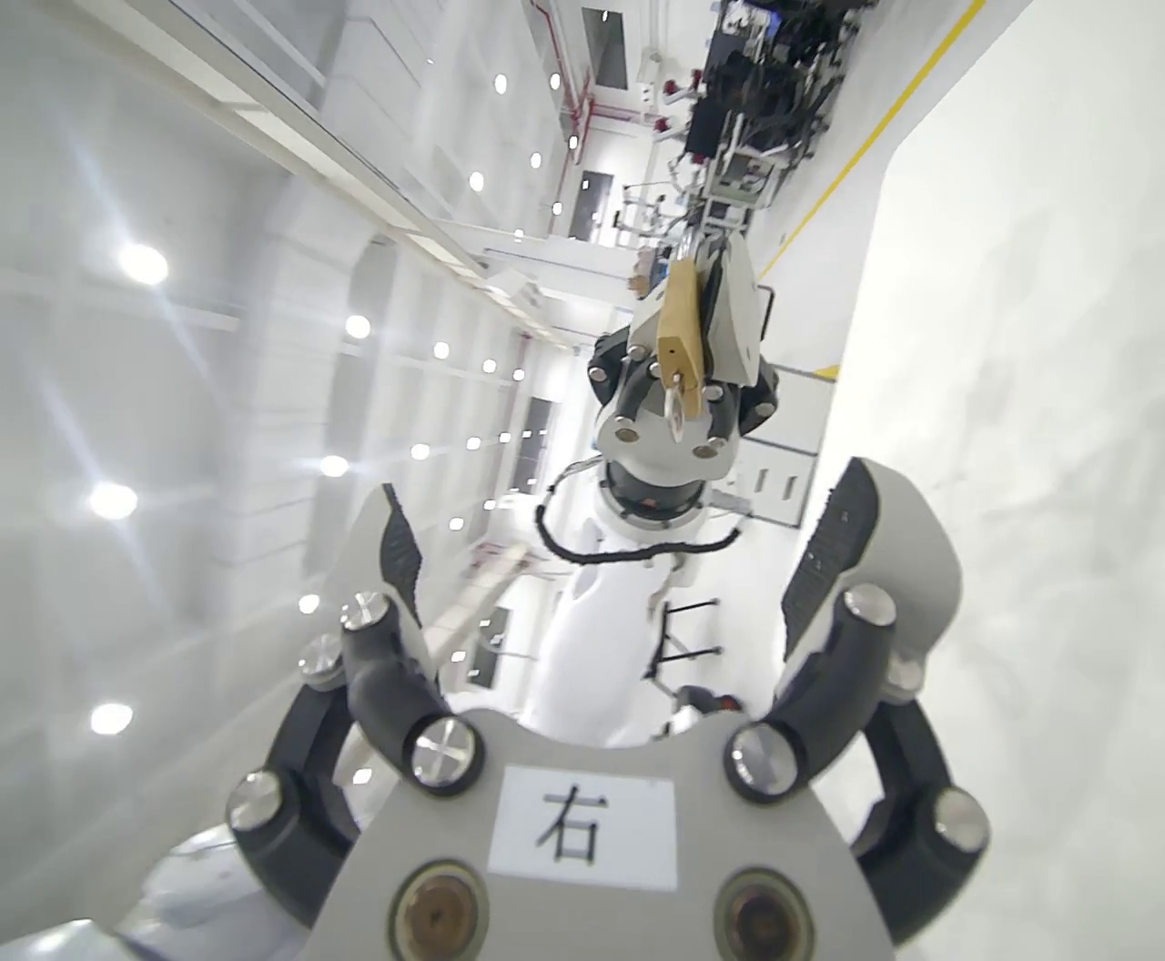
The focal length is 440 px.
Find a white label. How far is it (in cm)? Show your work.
Location: (564, 825)
Endpoints: (496, 819), (675, 836)
Size in the image = sqrt((675 - 496)**2 + (836 - 819)**2) = 180 px
Real size ~ 2.7 cm
Distance = focal length * real size / size in the image = 440 * 2.7 / 180 = 6.6 cm
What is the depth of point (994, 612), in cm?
25.8
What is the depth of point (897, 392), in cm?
41.2
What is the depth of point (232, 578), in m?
3.739
